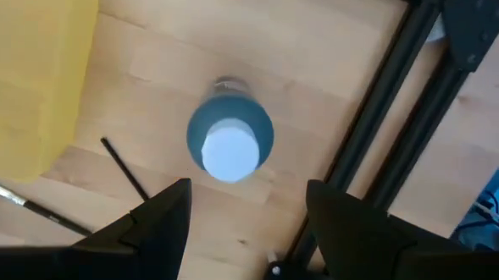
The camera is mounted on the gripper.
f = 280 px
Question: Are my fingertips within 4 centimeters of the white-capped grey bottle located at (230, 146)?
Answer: yes

